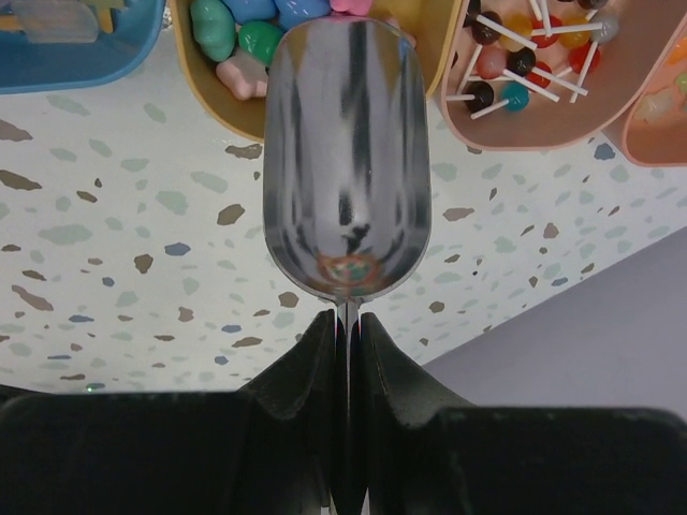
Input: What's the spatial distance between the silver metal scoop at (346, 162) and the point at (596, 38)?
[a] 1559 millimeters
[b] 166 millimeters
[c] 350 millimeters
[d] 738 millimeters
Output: [b]
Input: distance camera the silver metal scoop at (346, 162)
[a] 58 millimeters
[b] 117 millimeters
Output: [b]
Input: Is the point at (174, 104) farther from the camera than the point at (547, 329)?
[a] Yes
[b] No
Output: [b]
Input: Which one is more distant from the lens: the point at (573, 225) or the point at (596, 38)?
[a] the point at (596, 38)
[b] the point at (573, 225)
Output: [b]
